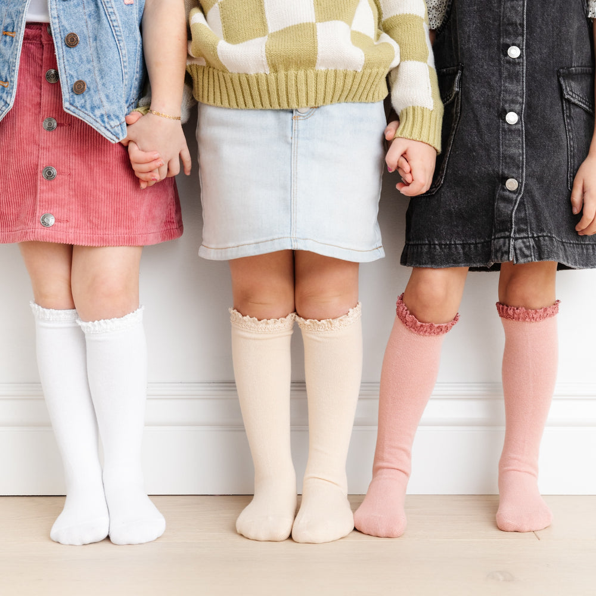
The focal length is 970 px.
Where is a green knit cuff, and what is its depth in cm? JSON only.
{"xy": [421, 125], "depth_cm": 118.2}
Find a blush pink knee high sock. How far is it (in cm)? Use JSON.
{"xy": [400, 418], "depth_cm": 126.9}
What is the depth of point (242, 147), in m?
1.168
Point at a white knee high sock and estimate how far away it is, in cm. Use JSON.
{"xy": [72, 424], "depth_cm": 124.0}
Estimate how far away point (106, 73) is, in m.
1.142
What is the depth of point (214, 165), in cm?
118.9
